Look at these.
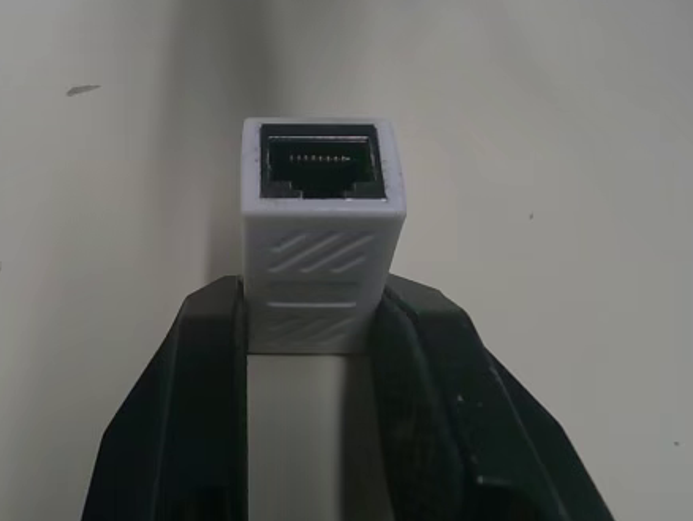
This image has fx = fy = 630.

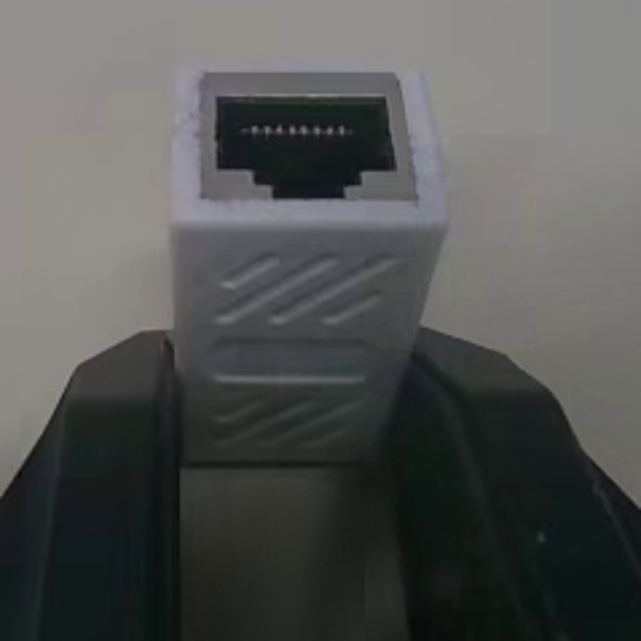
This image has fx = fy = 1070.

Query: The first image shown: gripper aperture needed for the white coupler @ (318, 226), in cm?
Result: 1.9
